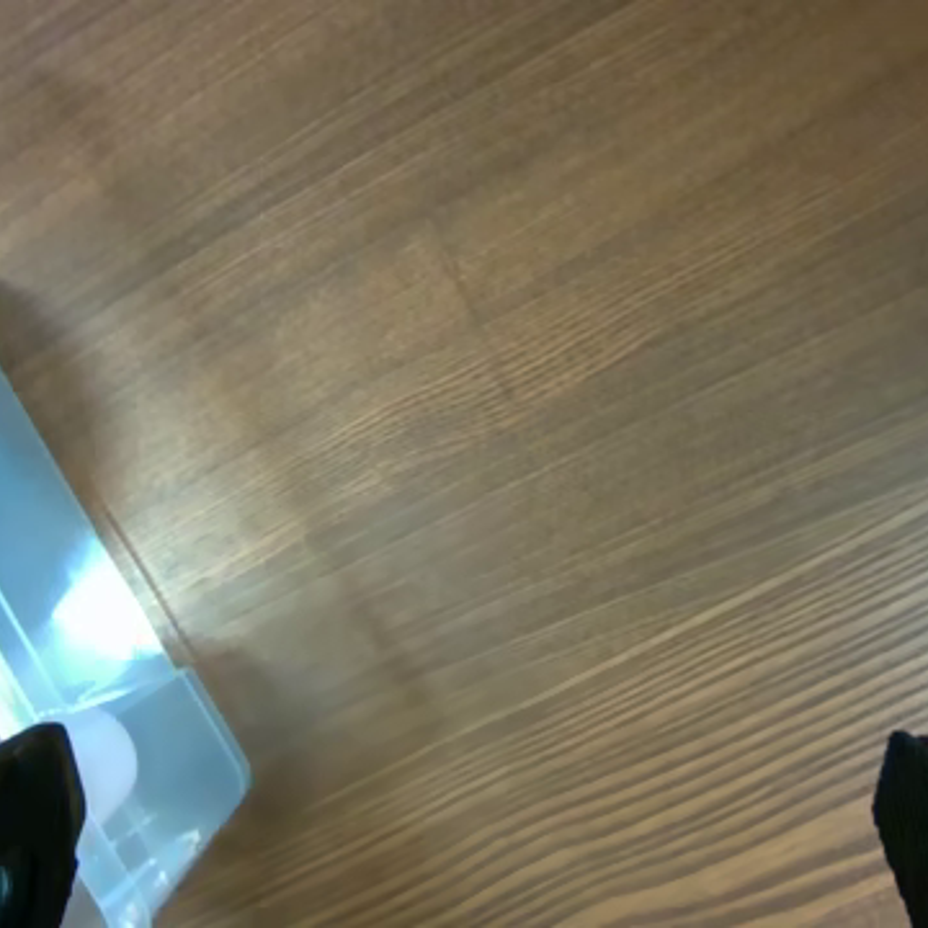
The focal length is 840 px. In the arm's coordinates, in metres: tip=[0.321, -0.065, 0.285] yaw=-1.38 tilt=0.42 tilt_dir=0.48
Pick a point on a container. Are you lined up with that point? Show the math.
Container: pixel (70, 619)
Spot straight below the gripper: (585, 523)
Offset right in the picture ≈ -0.230 m
Offset up in the picture ≈ -0.044 m
Picture right, in the arm's axes = (cos(yaw), sin(yaw)) = (cos(-1.38), sin(-1.38)) = (0.190, -0.982)
Picture up, in the arm's axes = (-sin(yaw), cos(yaw)) = (0.982, 0.190)
Move = offset right · picture right + offset up · picture up = -0.230 · (0.190, -0.982) + (-0.044) · (0.982, 0.190) = (-0.087, 0.217) m
Goal = tip + move = (0.321, -0.065) + (-0.087, 0.217) = (0.234, 0.152) m
Distance to move = √((-0.087)² + 0.217²) = 0.234 m
Lined up (within 0.02 m)? 0.234 ≥ 0.02, so no
